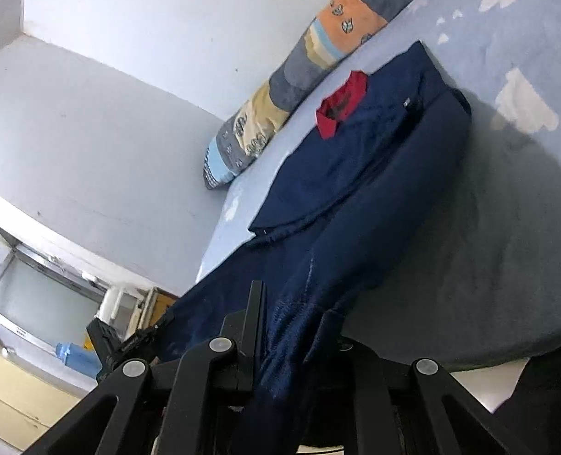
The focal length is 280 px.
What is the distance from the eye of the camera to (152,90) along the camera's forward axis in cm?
143.3

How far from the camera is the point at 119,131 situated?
124.6 cm

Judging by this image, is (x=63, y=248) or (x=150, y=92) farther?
(x=150, y=92)

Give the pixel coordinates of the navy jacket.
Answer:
(360, 177)

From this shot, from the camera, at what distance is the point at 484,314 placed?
0.593 ft

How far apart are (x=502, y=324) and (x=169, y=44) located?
1.68 m

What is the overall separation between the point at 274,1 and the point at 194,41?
48.1 centimetres

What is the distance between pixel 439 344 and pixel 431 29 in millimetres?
516

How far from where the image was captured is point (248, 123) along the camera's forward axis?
104.1 cm

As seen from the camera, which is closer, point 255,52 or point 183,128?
point 255,52

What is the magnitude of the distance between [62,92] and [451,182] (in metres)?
1.79

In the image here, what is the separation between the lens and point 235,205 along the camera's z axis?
1.15 m

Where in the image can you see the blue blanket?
[521,222]

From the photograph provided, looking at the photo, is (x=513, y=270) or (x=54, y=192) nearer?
(x=513, y=270)

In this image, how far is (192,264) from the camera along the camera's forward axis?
123.3cm

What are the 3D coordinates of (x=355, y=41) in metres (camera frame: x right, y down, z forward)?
(0.212, -0.510, 0.643)

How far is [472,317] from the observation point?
0.19m

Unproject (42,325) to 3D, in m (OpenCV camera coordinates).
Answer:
(-2.018, 0.873, 1.682)

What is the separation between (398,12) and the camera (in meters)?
0.52
